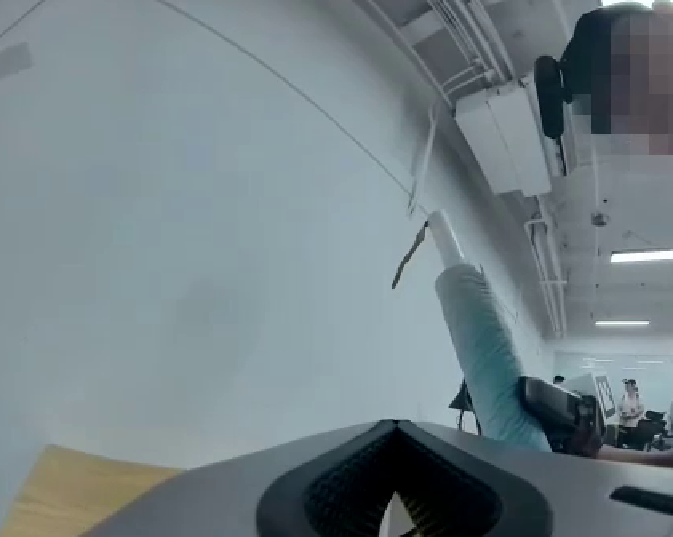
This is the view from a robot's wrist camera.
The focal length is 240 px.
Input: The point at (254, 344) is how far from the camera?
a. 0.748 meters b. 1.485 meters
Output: a
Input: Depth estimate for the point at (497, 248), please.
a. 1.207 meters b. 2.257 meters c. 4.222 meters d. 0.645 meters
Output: b
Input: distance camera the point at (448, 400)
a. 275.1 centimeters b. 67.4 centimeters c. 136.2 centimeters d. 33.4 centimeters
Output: c
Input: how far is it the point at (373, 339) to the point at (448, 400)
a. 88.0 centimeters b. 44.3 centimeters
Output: a
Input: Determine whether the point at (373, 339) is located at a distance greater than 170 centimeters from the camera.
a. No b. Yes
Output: a
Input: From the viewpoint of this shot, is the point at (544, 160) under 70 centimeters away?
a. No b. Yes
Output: a
